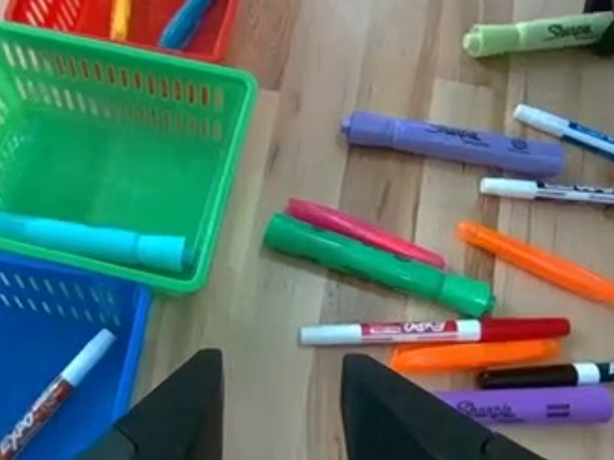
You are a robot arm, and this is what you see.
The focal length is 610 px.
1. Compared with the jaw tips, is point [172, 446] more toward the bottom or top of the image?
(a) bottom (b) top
(a) bottom
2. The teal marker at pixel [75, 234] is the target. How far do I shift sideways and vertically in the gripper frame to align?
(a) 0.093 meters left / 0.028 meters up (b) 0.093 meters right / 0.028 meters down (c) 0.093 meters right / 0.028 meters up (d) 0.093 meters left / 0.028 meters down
(d) 0.093 meters left / 0.028 meters down
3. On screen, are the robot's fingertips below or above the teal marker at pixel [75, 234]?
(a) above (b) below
(b) below
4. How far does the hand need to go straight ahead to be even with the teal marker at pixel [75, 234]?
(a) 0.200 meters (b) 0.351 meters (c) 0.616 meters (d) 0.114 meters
(a) 0.200 meters
